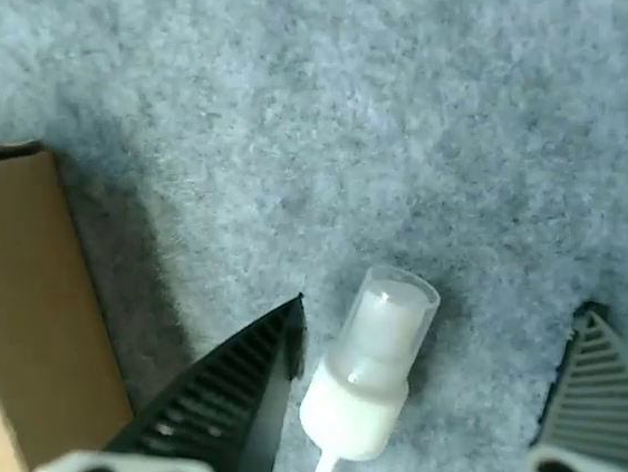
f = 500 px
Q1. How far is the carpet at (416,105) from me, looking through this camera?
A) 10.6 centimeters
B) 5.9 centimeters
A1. A

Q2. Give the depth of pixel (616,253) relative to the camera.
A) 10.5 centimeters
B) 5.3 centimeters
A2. A

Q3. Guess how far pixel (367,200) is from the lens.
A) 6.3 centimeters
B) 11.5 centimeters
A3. B

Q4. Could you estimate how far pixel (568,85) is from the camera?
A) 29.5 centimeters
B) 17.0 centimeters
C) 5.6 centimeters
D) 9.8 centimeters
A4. D

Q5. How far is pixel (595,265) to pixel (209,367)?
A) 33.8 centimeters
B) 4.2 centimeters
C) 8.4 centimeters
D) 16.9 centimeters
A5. C

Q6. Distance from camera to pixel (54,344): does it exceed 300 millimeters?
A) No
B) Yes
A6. A

